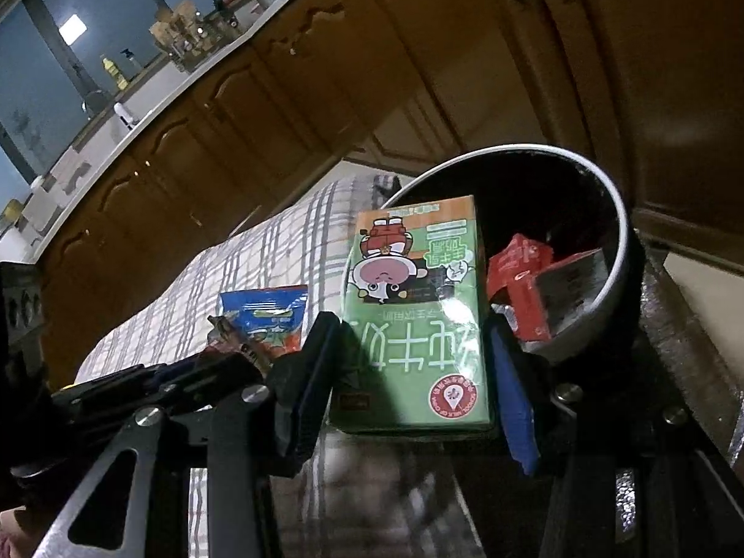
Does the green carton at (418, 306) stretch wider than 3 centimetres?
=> yes
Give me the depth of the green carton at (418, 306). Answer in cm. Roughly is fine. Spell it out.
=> eleven centimetres
